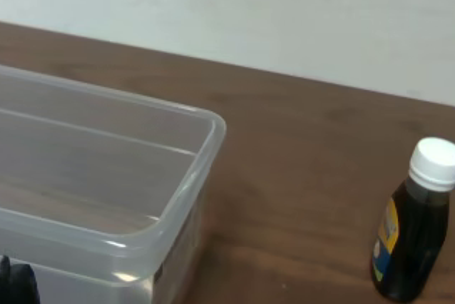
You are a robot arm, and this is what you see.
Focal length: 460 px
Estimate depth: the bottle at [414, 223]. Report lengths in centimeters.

Roughly 28.7 cm

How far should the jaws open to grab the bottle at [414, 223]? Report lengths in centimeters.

Roughly 3.9 cm

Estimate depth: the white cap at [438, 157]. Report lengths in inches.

Roughly 10.7 in

